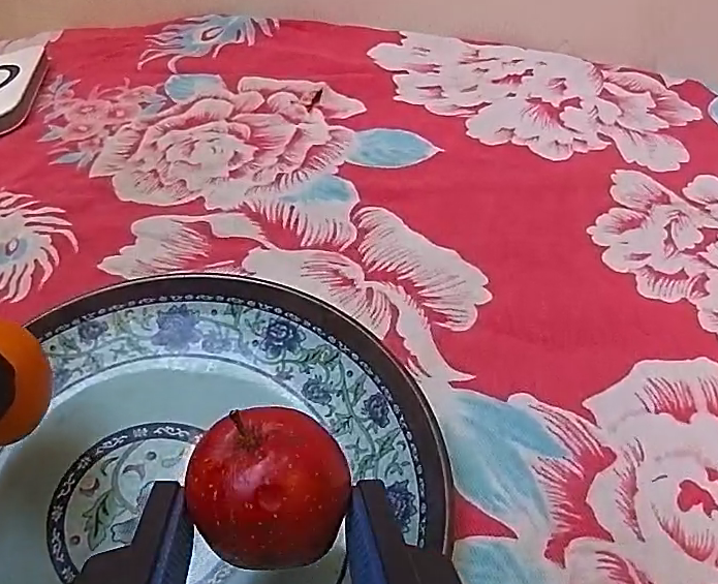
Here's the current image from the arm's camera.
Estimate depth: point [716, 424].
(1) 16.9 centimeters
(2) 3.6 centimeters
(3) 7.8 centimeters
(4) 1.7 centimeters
(1)
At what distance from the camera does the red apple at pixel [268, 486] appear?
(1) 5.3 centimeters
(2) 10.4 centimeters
(2)
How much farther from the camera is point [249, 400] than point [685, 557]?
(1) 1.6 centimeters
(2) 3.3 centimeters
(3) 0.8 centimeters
(2)
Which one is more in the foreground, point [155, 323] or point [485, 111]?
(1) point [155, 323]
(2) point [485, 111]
(1)
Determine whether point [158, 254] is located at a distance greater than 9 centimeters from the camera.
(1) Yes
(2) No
(1)
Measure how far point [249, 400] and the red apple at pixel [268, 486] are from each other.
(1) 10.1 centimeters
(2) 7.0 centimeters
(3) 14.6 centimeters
(2)
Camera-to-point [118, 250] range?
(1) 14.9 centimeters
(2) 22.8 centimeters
(2)
